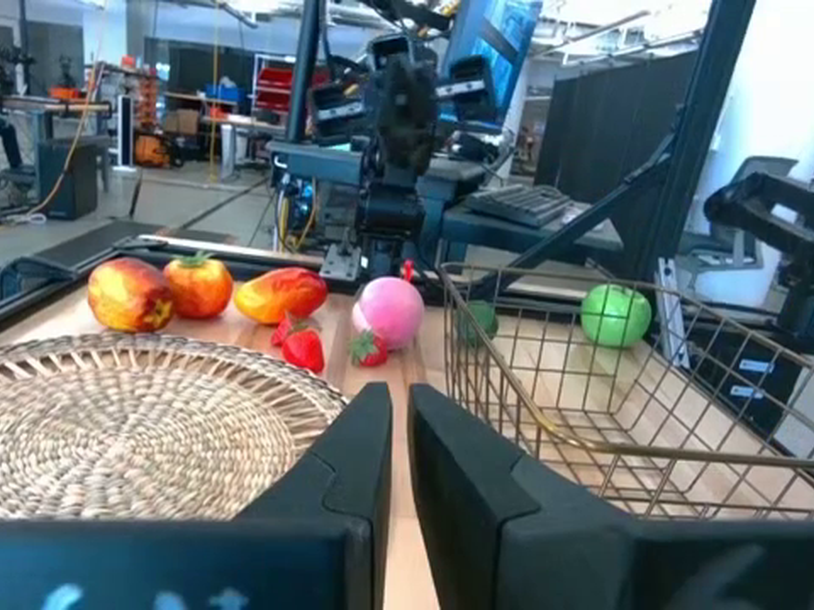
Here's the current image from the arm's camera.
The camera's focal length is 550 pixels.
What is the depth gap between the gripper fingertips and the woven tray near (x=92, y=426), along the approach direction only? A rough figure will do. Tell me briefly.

About 191 mm.

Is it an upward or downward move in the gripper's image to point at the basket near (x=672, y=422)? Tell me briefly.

Down, in the camera frame.

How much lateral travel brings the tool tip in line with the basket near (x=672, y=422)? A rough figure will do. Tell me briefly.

Roughly 232 mm right.

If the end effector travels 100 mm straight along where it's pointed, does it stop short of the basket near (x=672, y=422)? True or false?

True.

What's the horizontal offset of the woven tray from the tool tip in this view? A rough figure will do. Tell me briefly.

Estimate: 168 mm left.

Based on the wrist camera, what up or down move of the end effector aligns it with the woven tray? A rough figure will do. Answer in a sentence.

Go 123 mm down.

